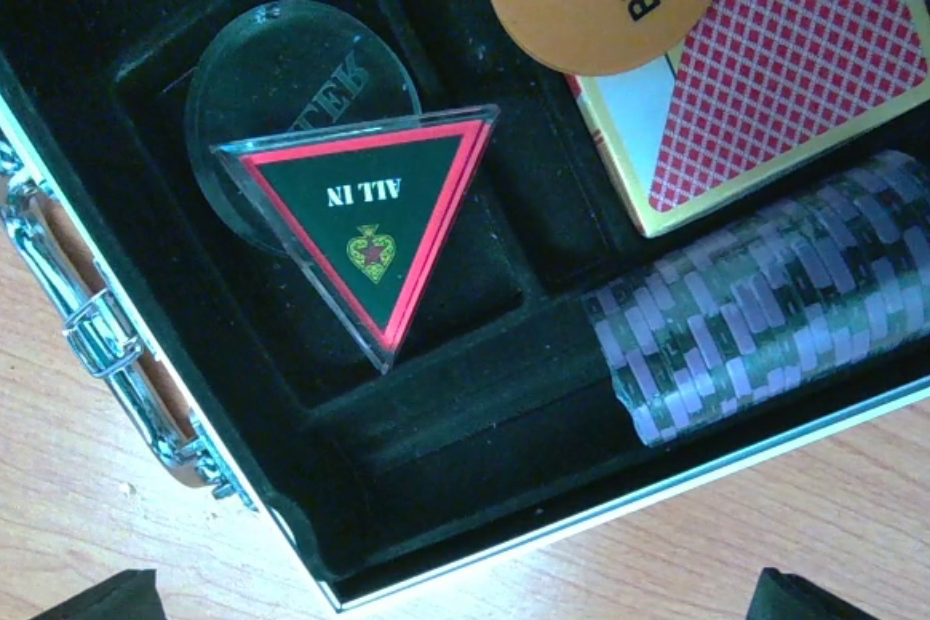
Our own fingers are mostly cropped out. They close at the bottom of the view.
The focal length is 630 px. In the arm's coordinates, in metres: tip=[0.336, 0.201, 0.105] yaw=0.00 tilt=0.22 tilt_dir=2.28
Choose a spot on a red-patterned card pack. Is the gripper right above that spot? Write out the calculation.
Red-patterned card pack: at (772, 83)
Going straight down, the gripper lands at: (505, 418)
Error right in the picture: about 0.054 m
Error up in the picture: about 0.083 m
Picture right, in the arm's axes = (cos(yaw), sin(yaw)) = (cos(0.00), sin(0.00)) = (1.000, 0.000)
Picture up, in the arm's axes = (-sin(yaw), cos(yaw)) = (0.000, 1.000)
Move = error right * picture right + error up * picture up = 0.054 * (1.000, 0.000) + 0.083 * (0.000, 1.000) = (0.054, 0.083) m
New position = tip + move = (0.336, 0.201) + (0.054, 0.083) = (0.390, 0.284) m
Length of the move = sqrt(0.054^2 + 0.083^2) = 0.099 m
Lined up (within 0.02 m)? 0.099 >= 0.02, so no
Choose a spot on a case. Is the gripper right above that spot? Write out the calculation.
Case: at (494, 446)
Going straight down, the gripper lands at: (505, 418)
Error right in the picture: about -0.003 m
Error up in the picture: about -0.007 m
Picture right, in the arm's axes = (cos(yaw), sin(yaw)) = (cos(0.00), sin(0.00)) = (1.000, 0.000)
Picture up, in the arm's axes = (-sin(yaw), cos(yaw)) = (0.000, 1.000)
Move = error right * picture right + error up * picture up = -0.003 * (1.000, 0.000) + (-0.007) * (0.000, 1.000) = (-0.003, -0.007) m
New position = tip + move = (0.336, 0.201) + (-0.003, -0.007) = (0.333, 0.194) m
Length of the move = sqrt((-0.003)^2 + (-0.007)^2) = 0.008 m
Lined up (within 0.02 m)? 0.008 < 0.02, so yes
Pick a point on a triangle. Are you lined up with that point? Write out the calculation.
Triangle: at (366, 200)
Going straight down, the gripper lands at: (505, 418)
Error right in the picture: about -0.035 m
Error up in the picture: about 0.060 m
Picture right, in the arm's axes = (cos(yaw), sin(yaw)) = (cos(0.00), sin(0.00)) = (1.000, 0.000)
Picture up, in the arm's axes = (-sin(yaw), cos(yaw)) = (0.000, 1.000)
Move = error right * picture right + error up * picture up = -0.035 * (1.000, 0.000) + 0.060 * (0.000, 1.000) = (-0.035, 0.060) m
New position = tip + move = (0.336, 0.201) + (-0.035, 0.060) = (0.301, 0.261) m
Length of the move = sqrt((-0.035)^2 + 0.060^2) = 0.069 m
Lined up (within 0.02 m)? 0.069 >= 0.02, so no
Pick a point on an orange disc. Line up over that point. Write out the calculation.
Orange disc: at (572, 35)
Going straight down, the gripper lands at: (505, 418)
Error right in the picture: about 0.013 m
Error up in the picture: about 0.093 m
Picture right, in the arm's axes = (cos(yaw), sin(yaw)) = (cos(0.00), sin(0.00)) = (1.000, 0.000)
Picture up, in the arm's axes = (-sin(yaw), cos(yaw)) = (0.000, 1.000)
Move = error right * picture right + error up * picture up = 0.013 * (1.000, 0.000) + 0.093 * (0.000, 1.000) = (0.013, 0.093) m
New position = tip + move = (0.336, 0.201) + (0.013, 0.093) = (0.349, 0.294) m
Length of the move = sqrt(0.013^2 + 0.093^2) = 0.094 m
Lined up already (within 0.02 m)? 0.094 >= 0.02, so no
